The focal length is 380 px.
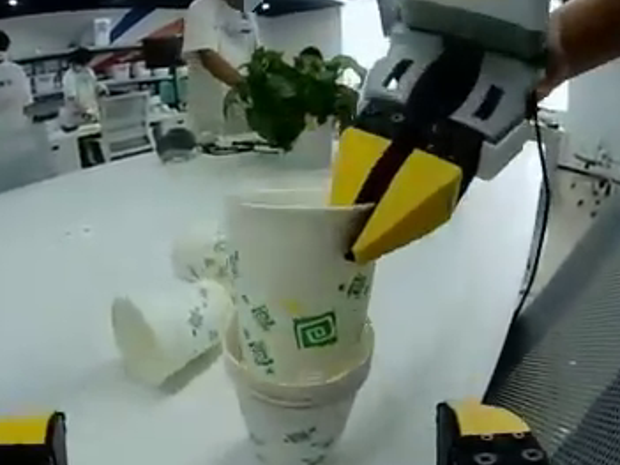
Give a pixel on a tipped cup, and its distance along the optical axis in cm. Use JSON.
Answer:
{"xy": [166, 335], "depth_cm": 24.3}

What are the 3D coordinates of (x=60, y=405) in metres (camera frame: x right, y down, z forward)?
(-0.190, 0.139, 0.223)

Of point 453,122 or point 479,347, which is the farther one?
point 479,347

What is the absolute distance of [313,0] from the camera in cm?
562.7

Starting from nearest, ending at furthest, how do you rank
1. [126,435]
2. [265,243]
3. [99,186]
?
[265,243] < [126,435] < [99,186]

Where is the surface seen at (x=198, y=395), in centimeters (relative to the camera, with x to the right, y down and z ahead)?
(-8.1, 12.4, 25.6)

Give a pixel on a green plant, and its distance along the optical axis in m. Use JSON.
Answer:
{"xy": [294, 92], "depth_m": 0.799}

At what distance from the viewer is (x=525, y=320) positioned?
1.098ft

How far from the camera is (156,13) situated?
198.64 inches

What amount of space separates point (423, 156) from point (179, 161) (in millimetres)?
1029

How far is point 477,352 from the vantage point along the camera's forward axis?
302 mm

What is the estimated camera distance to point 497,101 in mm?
144

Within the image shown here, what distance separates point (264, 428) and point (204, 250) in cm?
22.6

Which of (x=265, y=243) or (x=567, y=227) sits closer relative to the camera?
(x=265, y=243)

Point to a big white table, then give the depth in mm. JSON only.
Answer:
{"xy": [29, 274], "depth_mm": 408}

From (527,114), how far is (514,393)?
0.767ft

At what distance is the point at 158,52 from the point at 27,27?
6.977 ft

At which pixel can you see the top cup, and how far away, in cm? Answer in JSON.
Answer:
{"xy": [297, 283], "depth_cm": 13.4}

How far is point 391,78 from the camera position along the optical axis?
0.541 ft

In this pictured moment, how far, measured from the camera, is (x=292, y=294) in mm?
136

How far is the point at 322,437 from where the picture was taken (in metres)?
0.179
